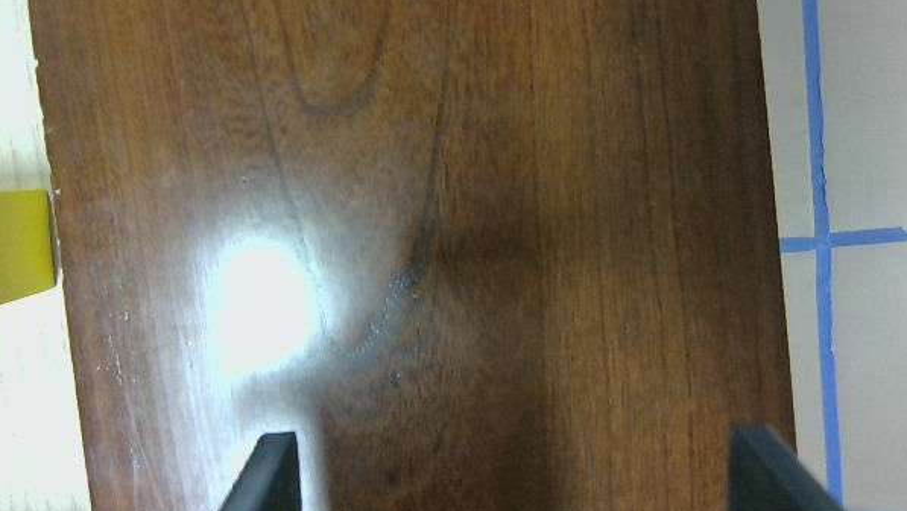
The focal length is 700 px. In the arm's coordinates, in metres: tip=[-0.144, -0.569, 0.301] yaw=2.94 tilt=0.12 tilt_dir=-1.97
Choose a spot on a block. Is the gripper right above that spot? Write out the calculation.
Block: pixel (9, 257)
Where the gripper would land: (483, 347)
Gap right in the picture ≈ -0.208 m
Gap up in the picture ≈ 0.032 m
Picture right, in the arm's axes = (cos(yaw), sin(yaw)) = (cos(2.94), sin(2.94)) = (-0.980, 0.200)
Picture up, in the arm's axes = (-sin(yaw), cos(yaw)) = (-0.200, -0.980)
Move = gap right × picture right + gap up × picture up = -0.208 × (-0.980, 0.200) + 0.032 × (-0.200, -0.980) = (0.197, -0.073) m
Target = tip + move = (-0.144, -0.569) + (0.197, -0.073) = (0.053, -0.642) m
Distance to move = √(0.197² + (-0.073)²) = 0.210 m
Lined up (within 0.02 m)? 0.210 ≥ 0.02, so no
